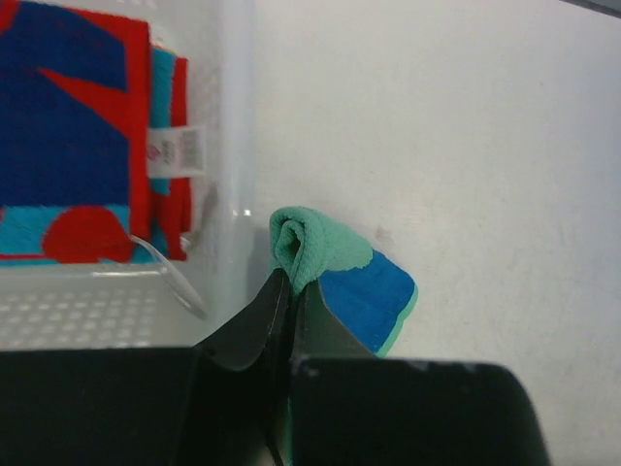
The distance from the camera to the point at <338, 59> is thirty-three centimetres.
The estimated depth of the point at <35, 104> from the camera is twenty centimetres.
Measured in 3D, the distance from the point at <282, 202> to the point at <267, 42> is thirteen centimetres.
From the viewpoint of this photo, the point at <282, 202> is thirty-two centimetres away.
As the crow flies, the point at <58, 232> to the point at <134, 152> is six centimetres.
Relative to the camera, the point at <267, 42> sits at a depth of thirty-one centimetres.
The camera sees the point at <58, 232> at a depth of twenty centimetres.
